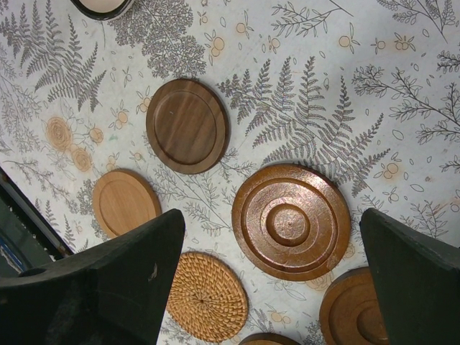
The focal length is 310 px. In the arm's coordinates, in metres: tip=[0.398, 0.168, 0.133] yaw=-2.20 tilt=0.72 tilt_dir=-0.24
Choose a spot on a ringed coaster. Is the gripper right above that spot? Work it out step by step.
Ringed coaster: at (290, 221)
Going straight down, the gripper lands at: (320, 166)
Error right in the image ≈ -0.025 m
Error up in the image ≈ -0.050 m
Image right, in the arm's axes = (cos(yaw), sin(yaw)) = (cos(-2.20), sin(-2.20)) = (-0.589, -0.808)
Image up, in the arm's axes = (-sin(yaw), cos(yaw)) = (0.808, -0.589)
Move = error right * image right + error up * image up = -0.025 * (-0.589, -0.808) + (-0.050) * (0.808, -0.589) = (-0.026, 0.050) m
Target = tip + move = (0.398, 0.168) + (-0.026, 0.050) = (0.372, 0.218) m
Distance to move = sqrt((-0.026)^2 + 0.050^2) = 0.056 m
Lined up (within 0.02 m)? 0.056 >= 0.02, so no
